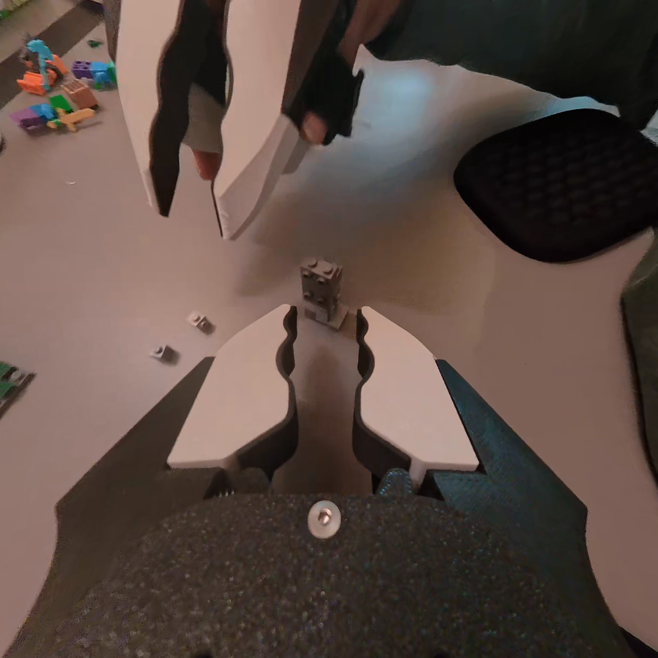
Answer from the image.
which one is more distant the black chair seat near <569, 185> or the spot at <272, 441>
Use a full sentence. Of the two, the black chair seat near <569, 185> and the spot at <272, 441>, the farther is the black chair seat near <569, 185>.
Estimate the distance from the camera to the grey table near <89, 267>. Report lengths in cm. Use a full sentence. The estimated depth of the grey table near <89, 267> from the camera is 18.7 centimetres.
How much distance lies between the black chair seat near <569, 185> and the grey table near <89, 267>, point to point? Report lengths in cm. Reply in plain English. Straight-line distance, the black chair seat near <569, 185> to the grey table near <89, 267>: 35.3 centimetres.
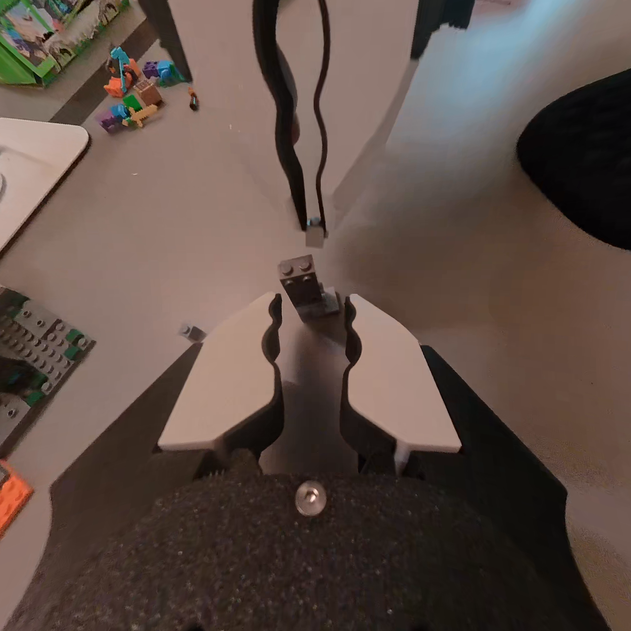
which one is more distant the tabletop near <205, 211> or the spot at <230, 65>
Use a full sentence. Of the two, the tabletop near <205, 211> and the spot at <230, 65>, the farther is the tabletop near <205, 211>.
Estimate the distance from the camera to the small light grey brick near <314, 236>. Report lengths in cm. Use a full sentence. The estimated depth of the small light grey brick near <314, 236> from the camera is 11.3 centimetres.
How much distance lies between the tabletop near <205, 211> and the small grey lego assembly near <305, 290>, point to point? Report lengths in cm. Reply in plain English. Straight-line distance, the tabletop near <205, 211> to the small grey lego assembly near <305, 290>: 13.6 centimetres.
